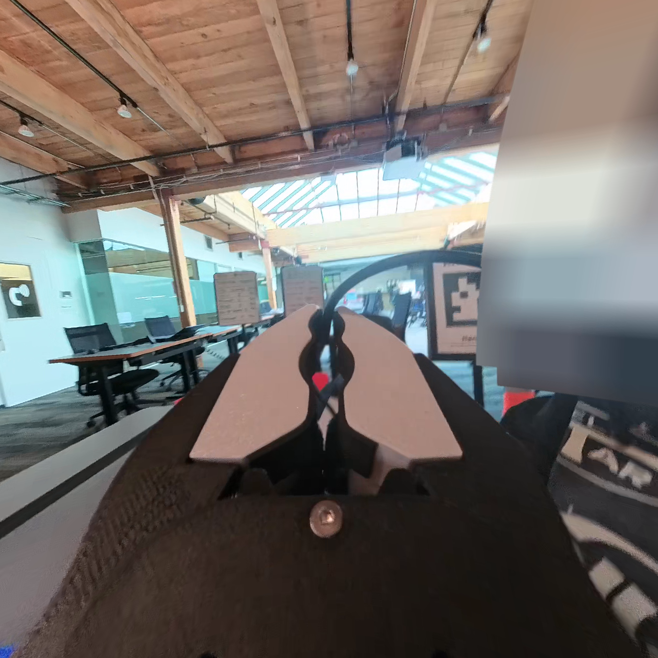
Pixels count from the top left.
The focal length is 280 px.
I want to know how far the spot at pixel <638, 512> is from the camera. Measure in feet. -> 0.7
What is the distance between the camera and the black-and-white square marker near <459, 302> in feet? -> 2.3
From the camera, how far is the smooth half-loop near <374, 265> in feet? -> 0.4
